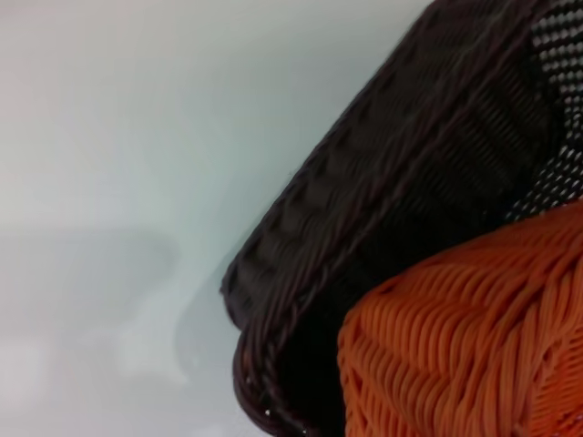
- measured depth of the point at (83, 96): 0.260 metres.
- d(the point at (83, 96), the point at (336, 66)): 0.135 metres.
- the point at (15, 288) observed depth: 0.271 metres.
